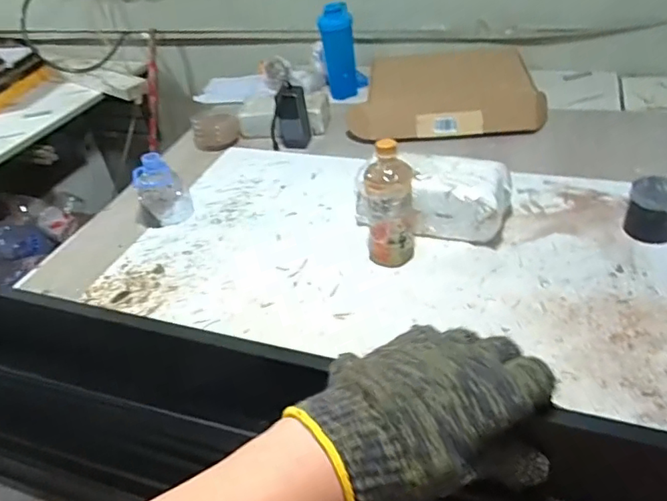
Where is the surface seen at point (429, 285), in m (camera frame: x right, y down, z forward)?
(0.149, 0.054, 0.817)

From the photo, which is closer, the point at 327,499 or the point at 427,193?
the point at 327,499

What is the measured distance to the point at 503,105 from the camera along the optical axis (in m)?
1.14

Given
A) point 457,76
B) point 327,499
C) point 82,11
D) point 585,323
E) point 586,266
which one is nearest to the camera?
point 327,499

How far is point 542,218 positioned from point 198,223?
64.0 cm

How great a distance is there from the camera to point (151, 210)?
3.374ft

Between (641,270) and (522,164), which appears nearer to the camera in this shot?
(641,270)

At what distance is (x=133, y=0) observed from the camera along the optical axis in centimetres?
177.0

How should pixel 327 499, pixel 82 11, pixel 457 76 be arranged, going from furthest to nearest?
pixel 82 11 → pixel 457 76 → pixel 327 499

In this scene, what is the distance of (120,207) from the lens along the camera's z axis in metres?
1.13

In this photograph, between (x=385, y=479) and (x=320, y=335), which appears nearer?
(x=385, y=479)

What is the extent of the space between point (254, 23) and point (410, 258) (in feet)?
3.81

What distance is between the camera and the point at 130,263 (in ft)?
3.14

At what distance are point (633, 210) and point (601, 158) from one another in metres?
0.23

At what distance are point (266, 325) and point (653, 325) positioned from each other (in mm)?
541

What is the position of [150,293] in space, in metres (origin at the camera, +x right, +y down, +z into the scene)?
(-0.300, 0.070, 0.889)

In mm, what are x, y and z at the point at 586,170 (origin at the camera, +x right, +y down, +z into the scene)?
(524, -165, 1080)

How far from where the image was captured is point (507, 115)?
1.14 metres

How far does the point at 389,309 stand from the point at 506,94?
0.62 metres

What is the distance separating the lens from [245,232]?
39.03 inches

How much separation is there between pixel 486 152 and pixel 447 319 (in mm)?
601

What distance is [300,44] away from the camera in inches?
66.87

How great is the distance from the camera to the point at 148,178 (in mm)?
1018
